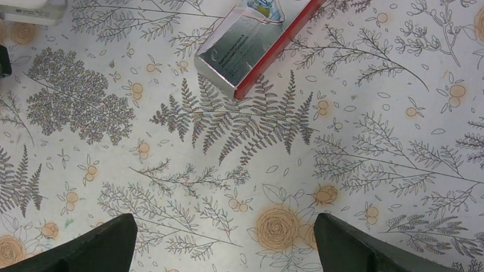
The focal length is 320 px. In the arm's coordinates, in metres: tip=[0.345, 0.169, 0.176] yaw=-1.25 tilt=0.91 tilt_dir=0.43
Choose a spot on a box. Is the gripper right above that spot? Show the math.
Box: pixel (240, 50)
Going straight down, the gripper lands at: (250, 204)
Offset right in the picture: about -0.004 m
Offset up in the picture: about 0.130 m
Picture right, in the arm's axes = (cos(yaw), sin(yaw)) = (cos(-1.25), sin(-1.25)) = (0.315, -0.949)
Picture up, in the arm's axes = (-sin(yaw), cos(yaw)) = (0.949, 0.315)
Move = offset right * picture right + offset up * picture up = -0.004 * (0.315, -0.949) + 0.130 * (0.949, 0.315) = (0.122, 0.045) m
Target = tip + move = (0.345, 0.169) + (0.122, 0.045) = (0.467, 0.214) m
Length of the move = sqrt(0.122^2 + 0.045^2) = 0.130 m
Lined up (within 0.02 m)? 0.130 >= 0.02, so no
